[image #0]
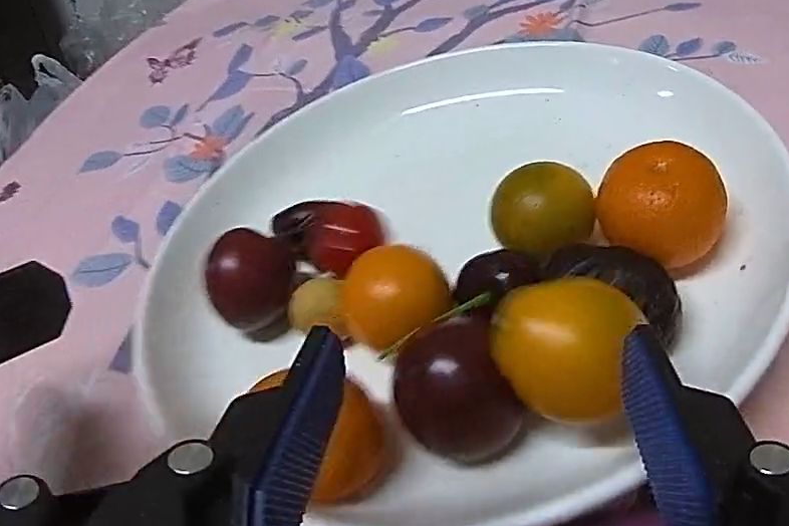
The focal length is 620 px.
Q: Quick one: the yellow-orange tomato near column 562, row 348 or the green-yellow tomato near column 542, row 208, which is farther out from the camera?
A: The green-yellow tomato
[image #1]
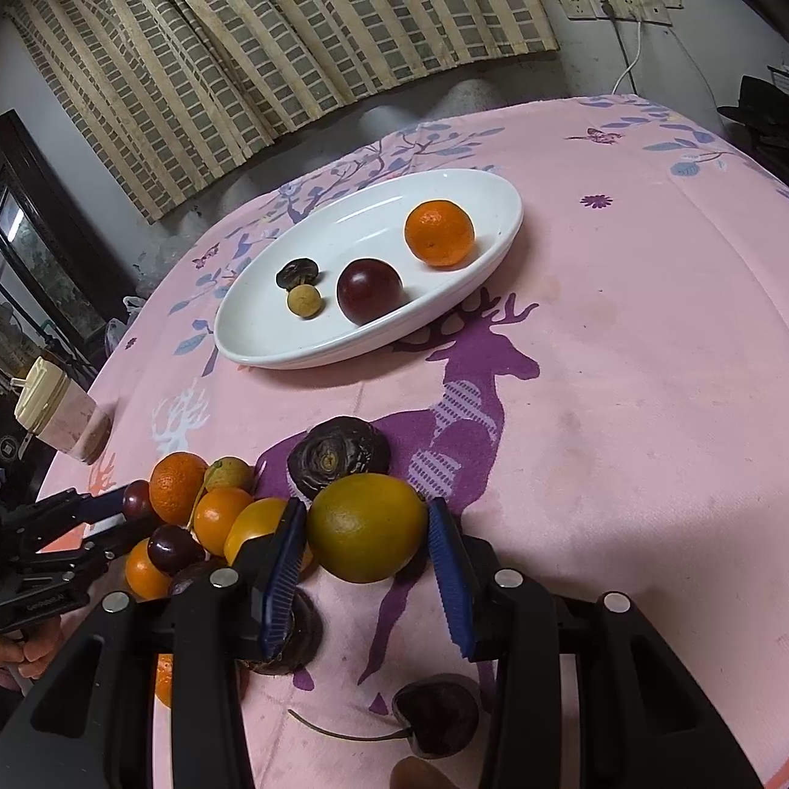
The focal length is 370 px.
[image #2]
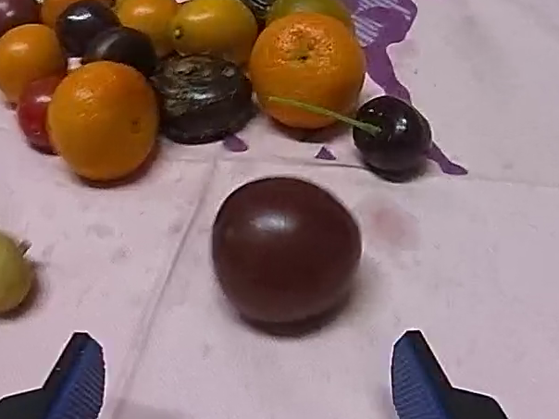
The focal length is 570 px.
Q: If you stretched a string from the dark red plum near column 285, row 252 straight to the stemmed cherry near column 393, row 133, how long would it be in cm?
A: 7.3 cm
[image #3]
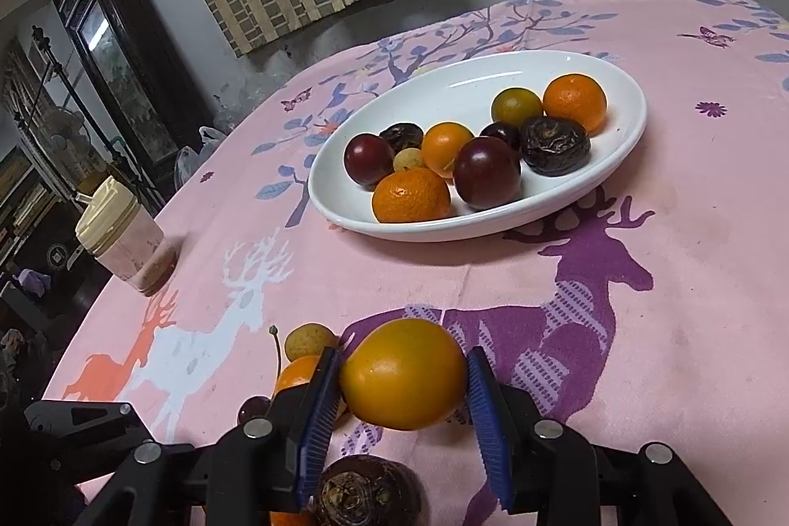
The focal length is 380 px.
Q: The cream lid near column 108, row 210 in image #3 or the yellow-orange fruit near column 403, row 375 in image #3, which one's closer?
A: The yellow-orange fruit
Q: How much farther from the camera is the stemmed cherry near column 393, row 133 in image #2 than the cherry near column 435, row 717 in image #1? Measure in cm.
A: 11.0 cm
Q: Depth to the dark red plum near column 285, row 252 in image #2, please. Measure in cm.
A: 14.5 cm
